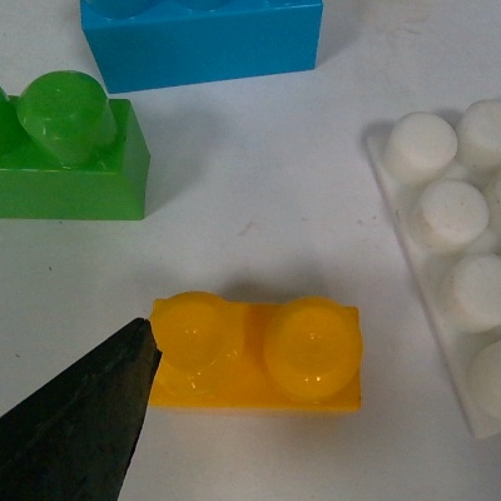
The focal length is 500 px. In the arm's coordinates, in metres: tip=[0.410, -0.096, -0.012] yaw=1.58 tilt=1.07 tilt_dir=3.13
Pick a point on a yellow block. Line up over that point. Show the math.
Yellow block: at (254, 352)
Spot straight below the gripper: (341, 378)
Error right in the picture ≈ -0.023 m
Error up in the picture ≈ 0.009 m
Picture right, in the arm's axes = (cos(yaw), sin(yaw)) = (cos(1.58), sin(1.58)) = (-0.009, 1.000)
Picture up, in the arm's axes = (-sin(yaw), cos(yaw)) = (-1.000, -0.009)
Move = error right × picture right + error up × picture up = -0.023 × (-0.009, 1.000) + 0.009 × (-1.000, -0.009) = (-0.009, -0.023) m
Target = tip + move = (0.410, -0.096) + (-0.009, -0.023) = (0.401, -0.119) m
Distance to move = √((-0.009)² + (-0.023)²) = 0.025 m
Lined up before the move (within 0.02 m)? 0.025 ≥ 0.02, so no
